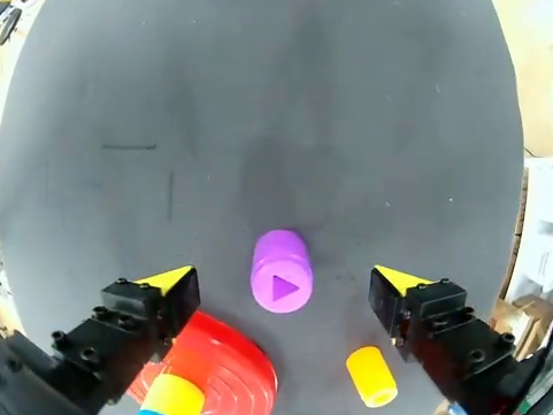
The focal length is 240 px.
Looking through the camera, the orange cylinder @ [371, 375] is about 14.6 centimetres away.
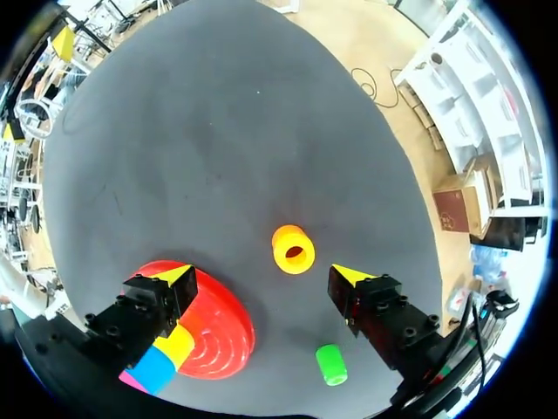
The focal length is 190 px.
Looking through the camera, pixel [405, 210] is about 16.5 centimetres away.
